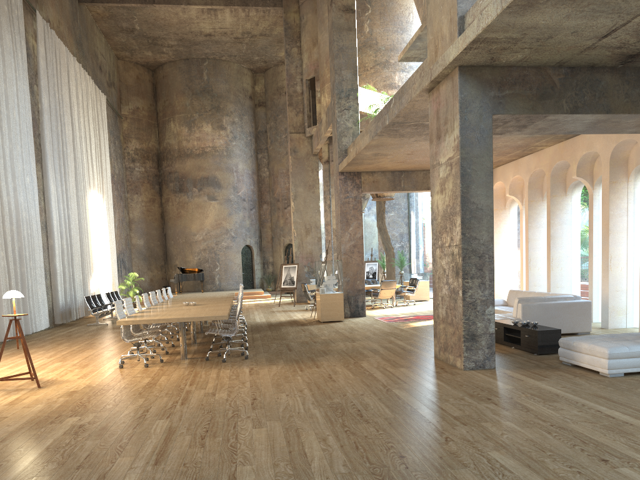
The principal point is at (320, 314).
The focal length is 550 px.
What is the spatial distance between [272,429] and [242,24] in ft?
73.5

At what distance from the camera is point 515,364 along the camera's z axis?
7.48m

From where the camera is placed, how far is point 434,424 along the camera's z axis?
16.0ft

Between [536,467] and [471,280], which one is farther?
[471,280]

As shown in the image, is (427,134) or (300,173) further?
(300,173)

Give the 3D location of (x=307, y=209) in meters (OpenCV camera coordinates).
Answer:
(-0.47, -4.06, 21.30)

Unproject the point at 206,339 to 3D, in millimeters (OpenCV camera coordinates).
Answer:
(-2358, 528, 11419)

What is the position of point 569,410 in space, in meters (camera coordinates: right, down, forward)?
(2.34, 0.90, 5.15)

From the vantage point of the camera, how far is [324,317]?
45.1ft

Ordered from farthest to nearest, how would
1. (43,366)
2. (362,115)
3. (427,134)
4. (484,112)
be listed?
(362,115) → (427,134) → (43,366) → (484,112)

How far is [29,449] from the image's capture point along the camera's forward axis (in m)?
4.66

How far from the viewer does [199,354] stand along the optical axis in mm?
9444

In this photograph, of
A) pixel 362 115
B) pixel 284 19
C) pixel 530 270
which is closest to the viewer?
pixel 530 270

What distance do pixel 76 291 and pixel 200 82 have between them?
1424 cm

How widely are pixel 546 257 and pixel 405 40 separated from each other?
8514 millimetres

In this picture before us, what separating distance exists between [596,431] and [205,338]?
8.53m

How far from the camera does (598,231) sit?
37.6 feet

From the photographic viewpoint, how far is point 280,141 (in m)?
28.1

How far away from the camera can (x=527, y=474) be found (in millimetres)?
3676

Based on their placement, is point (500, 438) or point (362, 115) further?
point (362, 115)

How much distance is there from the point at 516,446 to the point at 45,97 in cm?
1607

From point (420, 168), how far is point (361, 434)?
11.0 m

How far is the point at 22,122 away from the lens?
44.5 feet
